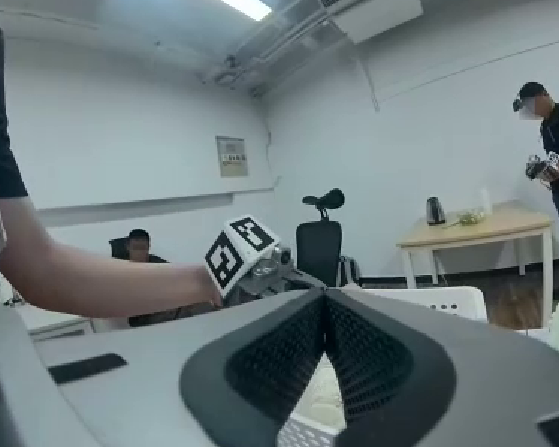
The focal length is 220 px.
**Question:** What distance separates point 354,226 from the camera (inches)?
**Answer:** approx. 107.7 inches

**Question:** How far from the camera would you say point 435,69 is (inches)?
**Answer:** approx. 65.5 inches

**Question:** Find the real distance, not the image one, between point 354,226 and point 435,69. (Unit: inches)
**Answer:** approx. 82.3 inches

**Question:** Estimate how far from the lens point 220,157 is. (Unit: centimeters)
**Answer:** approx. 300.2 centimeters

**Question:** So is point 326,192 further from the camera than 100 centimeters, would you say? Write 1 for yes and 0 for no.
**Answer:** 1

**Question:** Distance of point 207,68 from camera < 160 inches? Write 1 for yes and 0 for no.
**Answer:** 1

